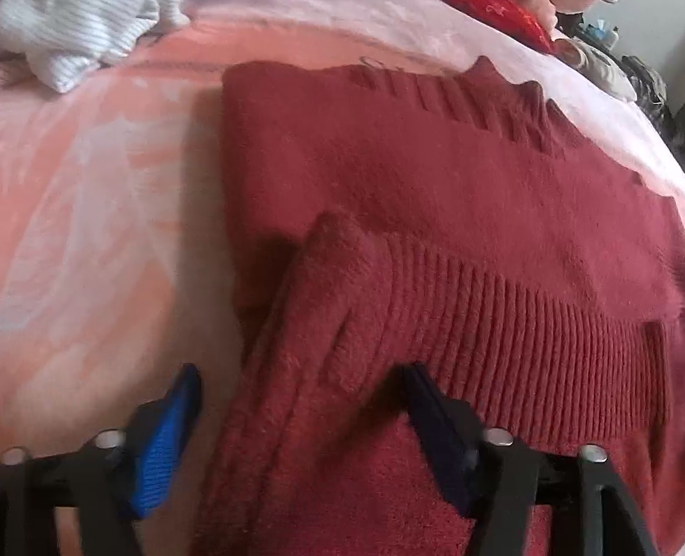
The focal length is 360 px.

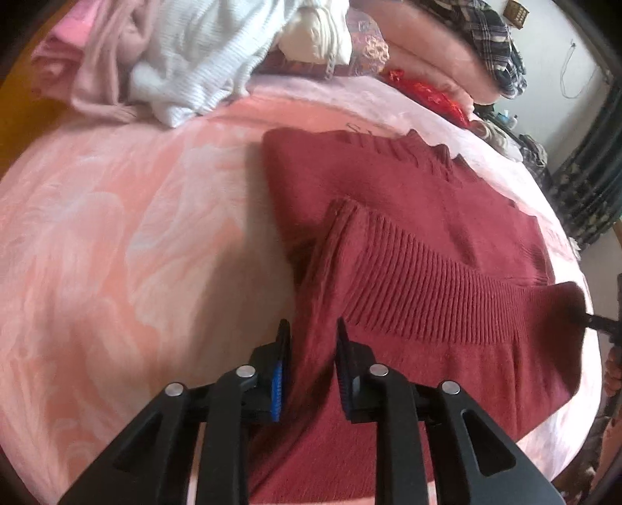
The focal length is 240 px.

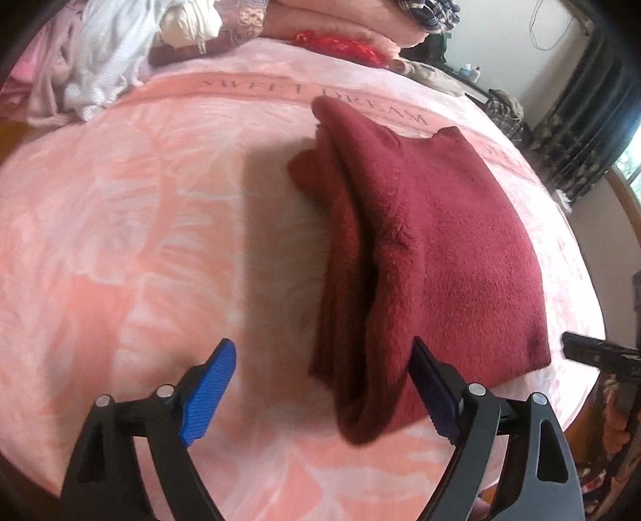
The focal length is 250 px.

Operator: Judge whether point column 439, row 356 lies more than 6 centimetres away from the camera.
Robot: yes
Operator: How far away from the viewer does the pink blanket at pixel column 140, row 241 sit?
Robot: approx. 16.1 centimetres
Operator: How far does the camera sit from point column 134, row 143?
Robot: approx. 20.7 centimetres
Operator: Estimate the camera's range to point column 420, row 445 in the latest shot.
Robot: approx. 13.5 centimetres
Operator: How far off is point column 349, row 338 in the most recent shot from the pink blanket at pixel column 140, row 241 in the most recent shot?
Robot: approx. 17.6 centimetres
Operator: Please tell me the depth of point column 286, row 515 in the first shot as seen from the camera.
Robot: approx. 8.7 centimetres
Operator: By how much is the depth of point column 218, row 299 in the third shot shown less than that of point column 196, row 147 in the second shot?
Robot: 6.6 centimetres
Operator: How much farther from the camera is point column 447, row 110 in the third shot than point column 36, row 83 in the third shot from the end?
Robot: 28.1 centimetres
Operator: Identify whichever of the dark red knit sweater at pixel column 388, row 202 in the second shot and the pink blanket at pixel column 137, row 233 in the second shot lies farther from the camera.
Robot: the dark red knit sweater
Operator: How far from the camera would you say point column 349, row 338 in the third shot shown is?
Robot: approx. 11.2 centimetres
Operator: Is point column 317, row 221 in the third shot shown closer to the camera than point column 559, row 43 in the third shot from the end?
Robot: yes
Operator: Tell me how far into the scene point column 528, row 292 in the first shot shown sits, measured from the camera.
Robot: approx. 15.5 centimetres
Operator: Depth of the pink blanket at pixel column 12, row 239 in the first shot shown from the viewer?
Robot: approx. 12.2 centimetres
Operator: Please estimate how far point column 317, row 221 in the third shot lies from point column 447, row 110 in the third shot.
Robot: approx. 55.2 centimetres
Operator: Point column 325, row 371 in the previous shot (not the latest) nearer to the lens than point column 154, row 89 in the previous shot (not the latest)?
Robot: yes
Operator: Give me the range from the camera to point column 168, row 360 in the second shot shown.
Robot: approx. 12.1 centimetres
